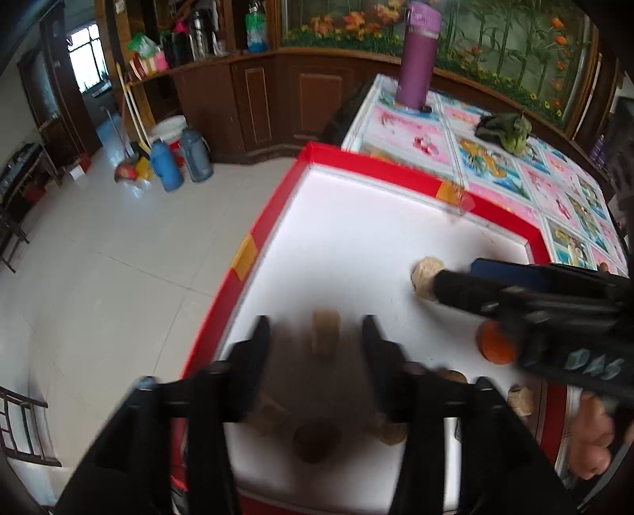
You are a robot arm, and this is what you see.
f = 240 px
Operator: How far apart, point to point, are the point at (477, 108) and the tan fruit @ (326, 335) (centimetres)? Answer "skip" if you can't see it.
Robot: 64.1 centimetres
